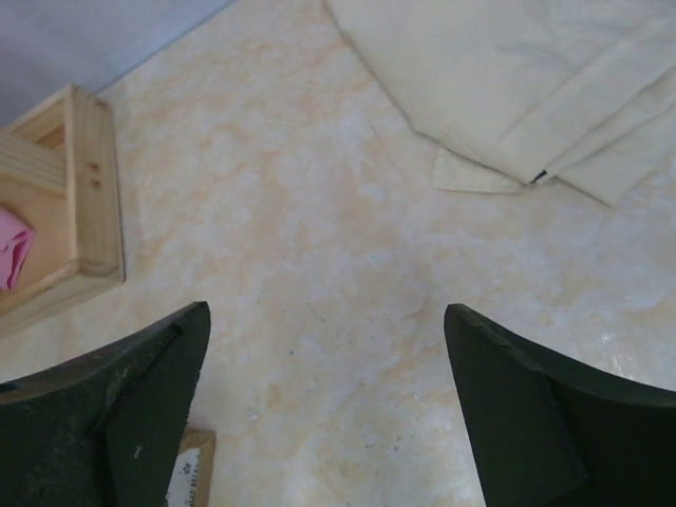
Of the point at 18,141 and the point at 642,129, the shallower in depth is the point at 642,129.
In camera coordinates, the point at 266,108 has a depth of 41.1 cm.
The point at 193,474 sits 33.9 cm from the camera.
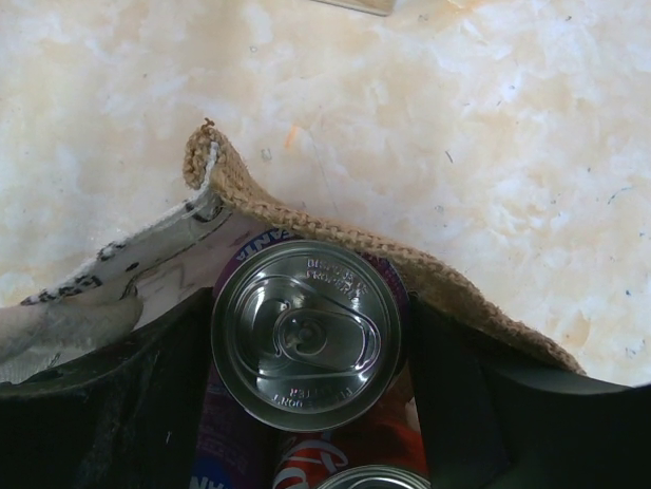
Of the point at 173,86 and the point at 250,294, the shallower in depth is the point at 250,294.
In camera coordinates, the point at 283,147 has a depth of 23.6 cm.
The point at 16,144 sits 23.2 cm from the camera.
